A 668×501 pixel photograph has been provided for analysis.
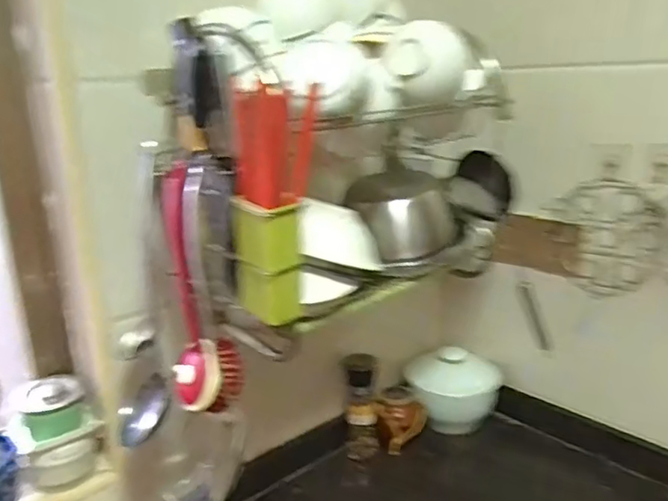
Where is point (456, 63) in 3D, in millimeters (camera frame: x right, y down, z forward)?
(145, -221, 708)

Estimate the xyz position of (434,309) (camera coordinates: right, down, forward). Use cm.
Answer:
(20.8, 12.2, 123.1)

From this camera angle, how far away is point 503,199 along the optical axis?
894 millimetres

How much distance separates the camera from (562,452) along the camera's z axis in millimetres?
1048

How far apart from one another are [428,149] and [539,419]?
1.743 ft

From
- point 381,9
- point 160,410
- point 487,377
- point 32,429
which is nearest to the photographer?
point 160,410

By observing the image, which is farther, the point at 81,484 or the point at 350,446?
the point at 350,446

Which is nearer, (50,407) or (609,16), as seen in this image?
(50,407)

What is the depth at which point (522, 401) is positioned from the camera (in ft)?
3.687

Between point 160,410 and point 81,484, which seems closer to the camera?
point 160,410

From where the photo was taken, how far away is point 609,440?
102.7 centimetres

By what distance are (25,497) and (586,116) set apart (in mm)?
997

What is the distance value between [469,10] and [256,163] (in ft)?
2.245

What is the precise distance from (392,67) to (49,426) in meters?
0.628

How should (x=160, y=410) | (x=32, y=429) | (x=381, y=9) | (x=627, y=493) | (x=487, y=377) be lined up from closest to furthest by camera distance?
(x=160, y=410)
(x=32, y=429)
(x=381, y=9)
(x=627, y=493)
(x=487, y=377)

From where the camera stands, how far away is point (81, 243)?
2.488 feet

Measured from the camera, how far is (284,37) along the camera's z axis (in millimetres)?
747

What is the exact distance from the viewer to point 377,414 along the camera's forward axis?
1050 millimetres

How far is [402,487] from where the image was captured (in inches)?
39.59

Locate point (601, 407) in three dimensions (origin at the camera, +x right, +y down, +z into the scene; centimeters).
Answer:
(43.9, 25.8, 98.3)

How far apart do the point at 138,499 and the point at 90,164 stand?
465 millimetres

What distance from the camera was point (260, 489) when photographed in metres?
0.984

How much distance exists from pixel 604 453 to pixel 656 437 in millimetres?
108
